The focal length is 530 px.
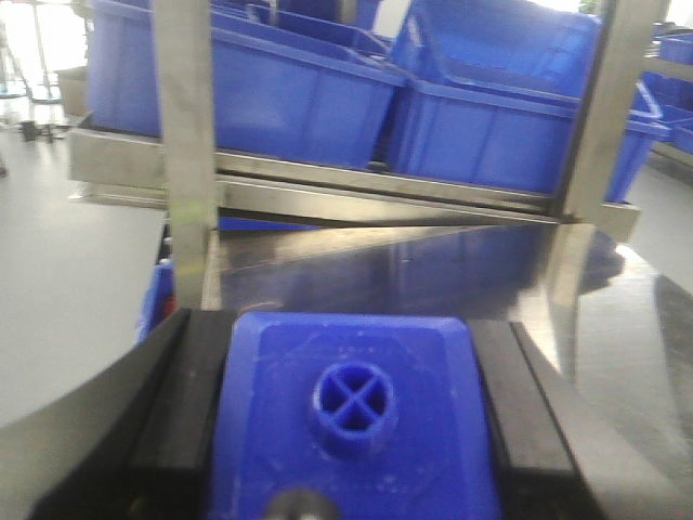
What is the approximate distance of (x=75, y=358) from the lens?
156.6cm

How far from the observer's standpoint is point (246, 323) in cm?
9.7

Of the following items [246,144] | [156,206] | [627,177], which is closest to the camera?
[156,206]

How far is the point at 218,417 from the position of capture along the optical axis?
84mm

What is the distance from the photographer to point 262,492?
0.245 ft

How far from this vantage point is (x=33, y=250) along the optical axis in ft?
6.975

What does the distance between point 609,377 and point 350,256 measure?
332mm

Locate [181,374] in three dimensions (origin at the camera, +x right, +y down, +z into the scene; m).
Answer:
(-0.026, 0.024, 0.093)

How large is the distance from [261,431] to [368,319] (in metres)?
0.028

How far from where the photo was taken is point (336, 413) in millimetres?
80

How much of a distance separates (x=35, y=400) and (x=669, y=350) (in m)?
1.436

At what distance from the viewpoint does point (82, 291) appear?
1.879 m

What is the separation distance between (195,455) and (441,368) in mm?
42

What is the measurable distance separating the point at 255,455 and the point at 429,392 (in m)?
0.029

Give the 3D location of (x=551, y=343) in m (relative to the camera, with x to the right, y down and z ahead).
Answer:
(0.229, 0.114, 0.563)

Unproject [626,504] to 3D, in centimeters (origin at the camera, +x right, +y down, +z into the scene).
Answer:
(3.6, 3.3, 6.7)

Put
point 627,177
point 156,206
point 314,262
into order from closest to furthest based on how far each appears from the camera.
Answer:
point 314,262
point 156,206
point 627,177

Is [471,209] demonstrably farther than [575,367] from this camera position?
Yes

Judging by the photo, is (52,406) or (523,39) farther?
(523,39)

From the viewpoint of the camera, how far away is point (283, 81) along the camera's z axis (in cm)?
80.8

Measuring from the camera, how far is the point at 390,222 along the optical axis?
82.5cm

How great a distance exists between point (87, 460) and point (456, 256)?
2.306 feet

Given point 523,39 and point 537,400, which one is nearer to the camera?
point 537,400
